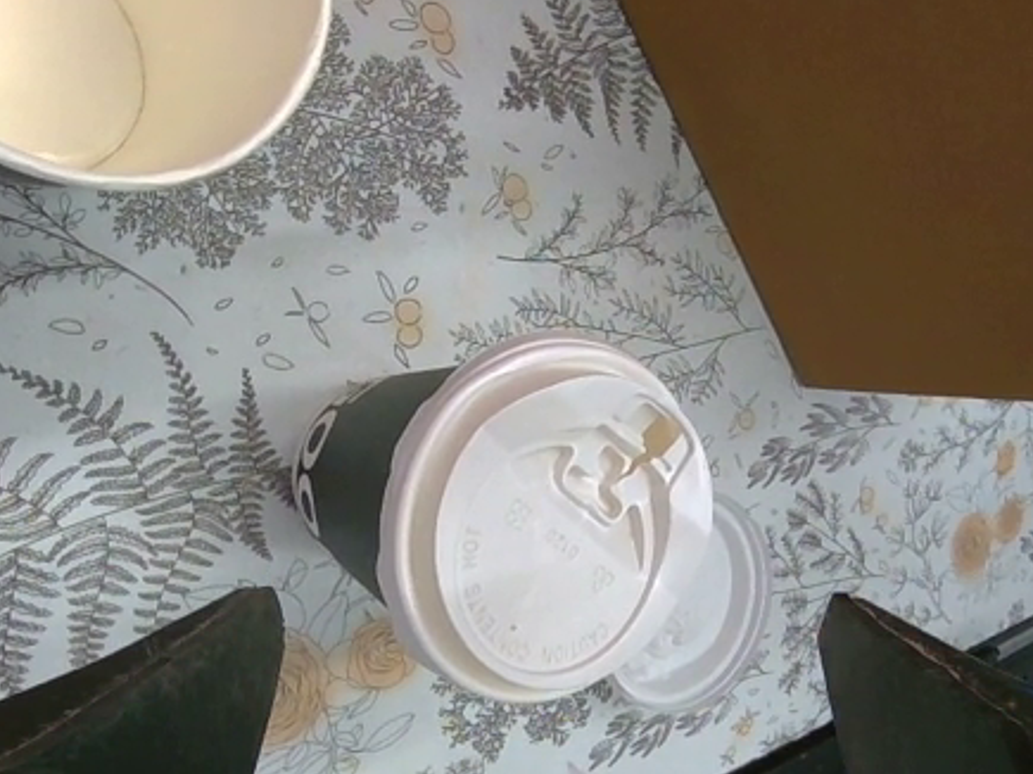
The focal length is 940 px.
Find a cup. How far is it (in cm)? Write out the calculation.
Pixel: (518, 495)
Opposite edges: (388, 607), (663, 388)
Span in pixels = √((663 − 388)² + (607 − 388)²) = 352 px
Real span ≈ 8.3 cm
Distance from the camera = focal length × real span ÷ span in pixels = 940 × 8.3 ÷ 352 = 22.2 cm
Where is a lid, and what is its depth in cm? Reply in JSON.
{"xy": [699, 658], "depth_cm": 40.2}
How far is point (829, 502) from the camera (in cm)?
45.7
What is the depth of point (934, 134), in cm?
29.2
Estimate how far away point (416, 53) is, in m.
0.30
